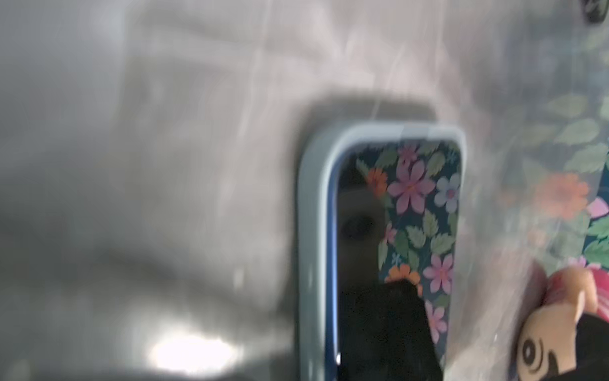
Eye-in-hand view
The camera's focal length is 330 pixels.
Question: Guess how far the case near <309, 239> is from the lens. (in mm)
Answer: Roughly 87 millimeters.

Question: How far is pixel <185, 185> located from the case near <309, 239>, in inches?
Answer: Roughly 1.3 inches.

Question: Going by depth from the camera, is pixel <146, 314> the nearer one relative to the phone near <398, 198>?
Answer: Yep.

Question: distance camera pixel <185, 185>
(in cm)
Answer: Roughly 6.8 centimeters.

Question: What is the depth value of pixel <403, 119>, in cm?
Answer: Roughly 11.6 centimeters.

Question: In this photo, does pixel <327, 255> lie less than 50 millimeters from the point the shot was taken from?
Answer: Nope.

